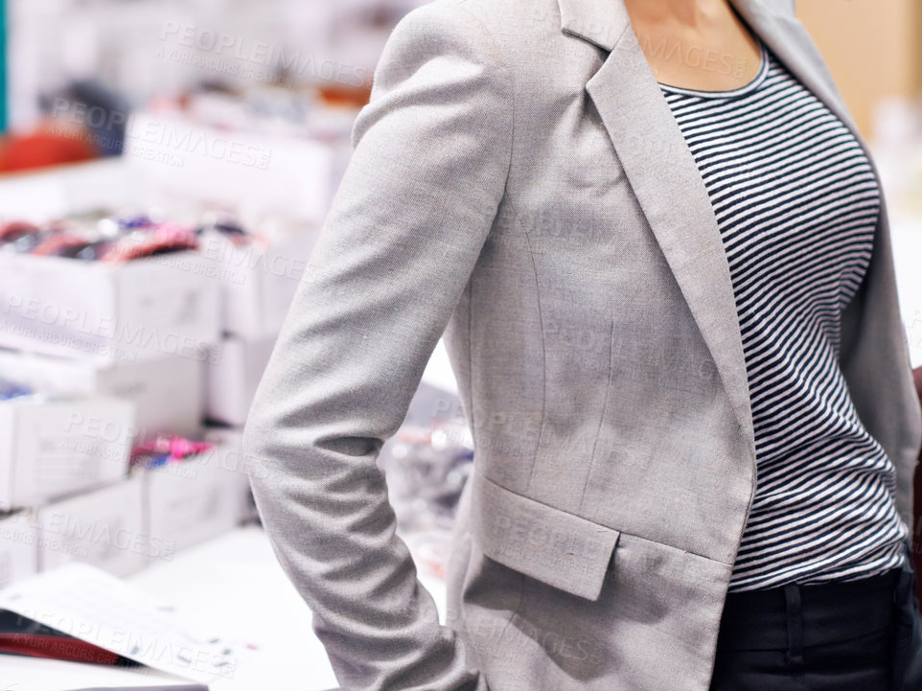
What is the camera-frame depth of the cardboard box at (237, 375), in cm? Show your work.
Opposite edges: (271, 334), (237, 426)
Physical size across the view ≈ 10.3 cm
Size in the image = √((271 - 237)² + (426 - 334)²) = 98 px
Focal length ≈ 1630 px
Depth = focal length × physical size / size in the image = 1630 × 10.3 / 98 = 171.3 cm
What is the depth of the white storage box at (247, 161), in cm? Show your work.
Opposite edges: (125, 146), (335, 189)
Physical size across the view ≈ 26.0 cm
Size in the image = √((335 - 125)² + (189 - 146)²) = 214 px
Depth = focal length × physical size / size in the image = 1630 × 26.0 / 214 = 198.0 cm
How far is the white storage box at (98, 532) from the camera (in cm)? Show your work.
Opposite edges: (37, 525), (143, 525)
Physical size across the view ≈ 10.0 cm
Size in the image = 143 - 37 = 106 px
Depth = focal length × physical size / size in the image = 1630 × 10.0 / 106 = 153.8 cm
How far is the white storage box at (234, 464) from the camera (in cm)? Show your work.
Opposite edges: (222, 425), (241, 525)
Physical size across the view ≈ 10.4 cm
Size in the image = √((241 - 222)² + (525 - 425)²) = 102 px
Depth = focal length × physical size / size in the image = 1630 × 10.4 / 102 = 166.2 cm
